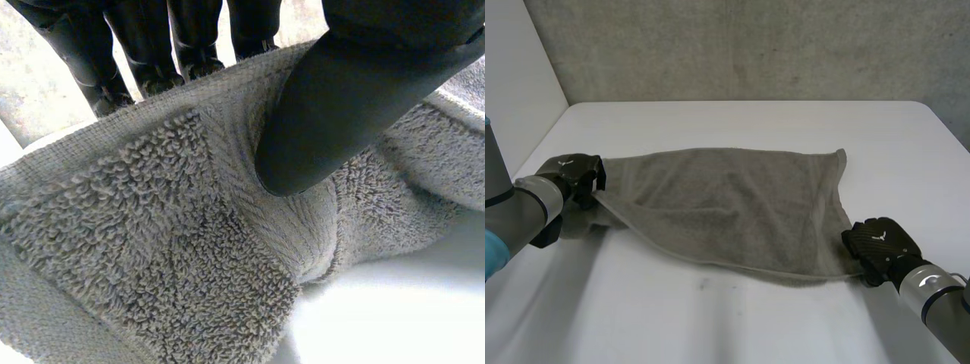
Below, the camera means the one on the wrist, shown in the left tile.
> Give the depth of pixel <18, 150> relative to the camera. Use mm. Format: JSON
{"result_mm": 595}
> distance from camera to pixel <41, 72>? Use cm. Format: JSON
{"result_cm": 58.1}
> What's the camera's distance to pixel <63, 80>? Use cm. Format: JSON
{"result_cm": 59.8}
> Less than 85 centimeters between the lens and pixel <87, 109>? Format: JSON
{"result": true}
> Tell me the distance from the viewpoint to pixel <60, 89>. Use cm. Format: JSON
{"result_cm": 60.3}
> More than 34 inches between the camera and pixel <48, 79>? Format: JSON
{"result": false}
